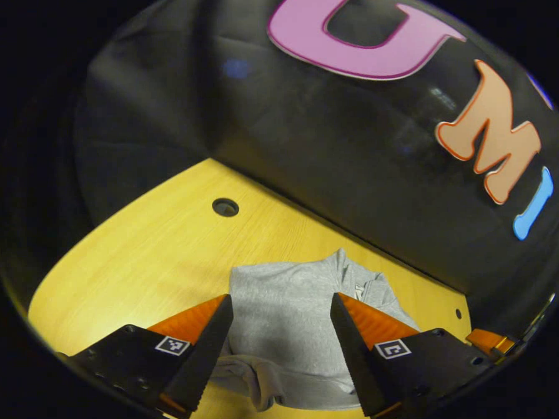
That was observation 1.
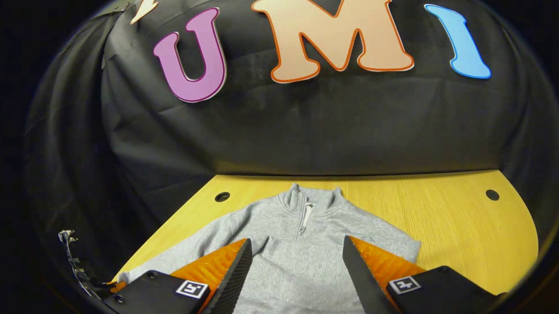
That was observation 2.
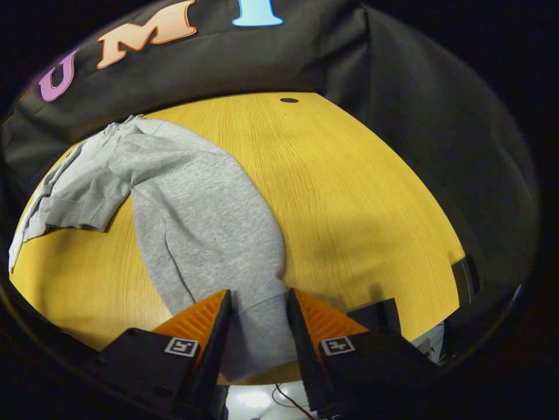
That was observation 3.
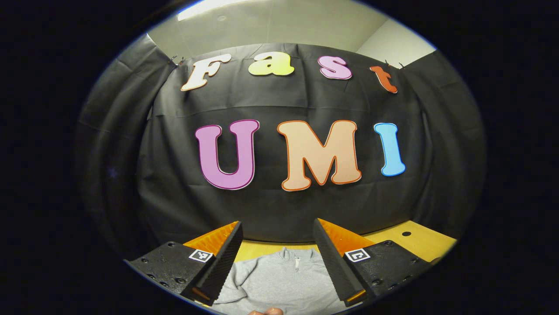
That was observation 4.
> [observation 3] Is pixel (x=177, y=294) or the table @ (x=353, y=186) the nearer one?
pixel (x=177, y=294)
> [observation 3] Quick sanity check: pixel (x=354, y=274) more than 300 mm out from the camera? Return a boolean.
false
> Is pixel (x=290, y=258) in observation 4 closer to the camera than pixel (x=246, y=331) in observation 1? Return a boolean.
false
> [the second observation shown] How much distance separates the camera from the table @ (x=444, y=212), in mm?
283 mm
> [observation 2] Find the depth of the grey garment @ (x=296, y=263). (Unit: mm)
286 mm
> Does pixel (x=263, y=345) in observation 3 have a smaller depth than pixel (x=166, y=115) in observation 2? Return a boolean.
true
